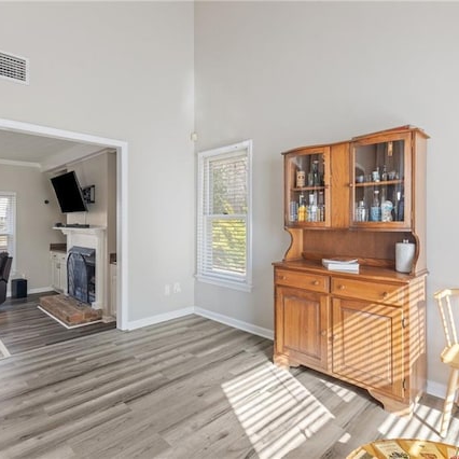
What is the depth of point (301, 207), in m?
2.99
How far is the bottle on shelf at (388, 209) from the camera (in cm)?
247.5
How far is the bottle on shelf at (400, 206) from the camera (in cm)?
240.2
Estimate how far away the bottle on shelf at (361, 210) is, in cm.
260.5
